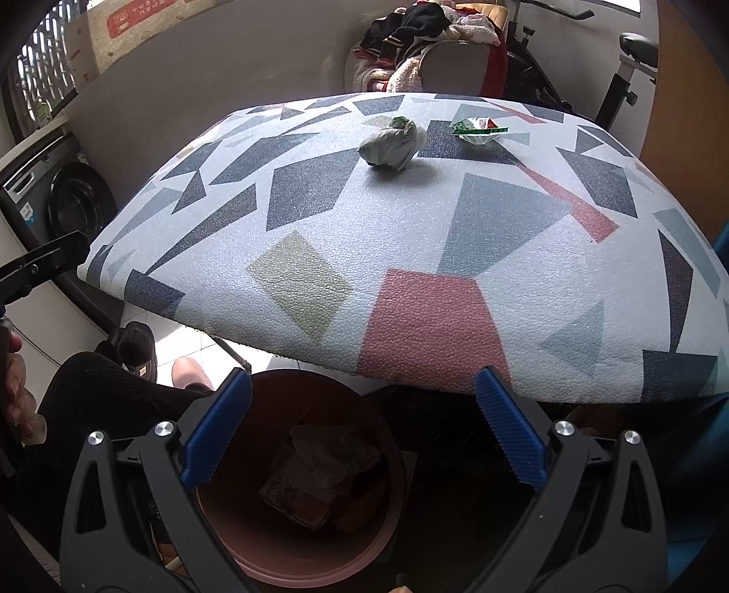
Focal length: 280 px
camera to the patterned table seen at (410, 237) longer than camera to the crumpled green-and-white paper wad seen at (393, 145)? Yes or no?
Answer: No
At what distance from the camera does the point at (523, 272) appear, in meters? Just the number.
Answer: 0.159
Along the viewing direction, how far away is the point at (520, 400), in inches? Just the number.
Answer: 3.2
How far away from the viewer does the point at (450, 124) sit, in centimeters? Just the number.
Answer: 32.9
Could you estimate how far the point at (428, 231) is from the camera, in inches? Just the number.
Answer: 7.6
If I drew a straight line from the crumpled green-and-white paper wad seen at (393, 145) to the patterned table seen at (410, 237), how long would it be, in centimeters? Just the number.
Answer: 10.1
